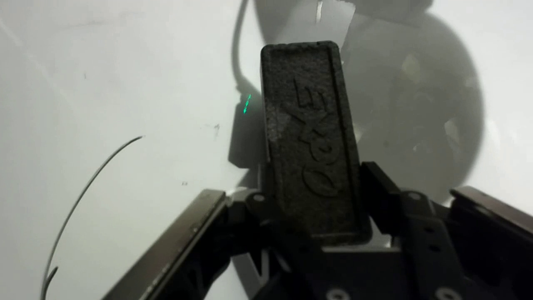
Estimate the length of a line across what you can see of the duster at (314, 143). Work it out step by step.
Physical size ≈ 4.7 cm
Edges: (267, 152), (354, 137)
Size in the image = sqrt((354 - 267)^2 + (152 - 137)^2) = 88 px
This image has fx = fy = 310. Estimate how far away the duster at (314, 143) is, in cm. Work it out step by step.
Distance = focal length * physical size / size in the image = 310 * 4.7 / 88 = 16.6 cm
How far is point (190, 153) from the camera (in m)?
0.219
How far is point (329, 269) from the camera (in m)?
0.077
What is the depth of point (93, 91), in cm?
24.7
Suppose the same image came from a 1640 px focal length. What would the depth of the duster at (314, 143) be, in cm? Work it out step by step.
Distance = focal length * physical size / size in the image = 1640 * 4.7 / 88 = 87.6 cm
